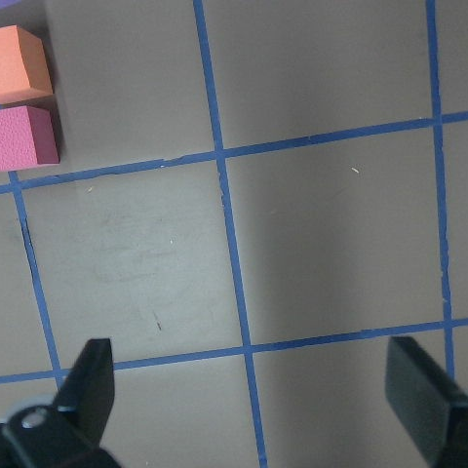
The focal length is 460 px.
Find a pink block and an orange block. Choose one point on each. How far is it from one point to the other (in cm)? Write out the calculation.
Pink block: pixel (14, 138), depth ~ 46.0 cm
Orange block: pixel (5, 64), depth ~ 45.1 cm
Difference across the image ~ 7.2 cm
Depth difference = 46.0 - 45.1 = 0.9 cm
Total distance = sqrt(difference across the image**2 + depth difference**2) = sqrt(7.2**2 + 0.9**2) = 7.3 cm
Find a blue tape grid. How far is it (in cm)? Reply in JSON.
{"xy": [227, 194], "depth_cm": 52.1}
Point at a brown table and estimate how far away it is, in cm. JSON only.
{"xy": [335, 244], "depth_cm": 52.8}
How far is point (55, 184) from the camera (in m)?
0.53
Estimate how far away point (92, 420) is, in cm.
12.0
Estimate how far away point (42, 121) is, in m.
0.49
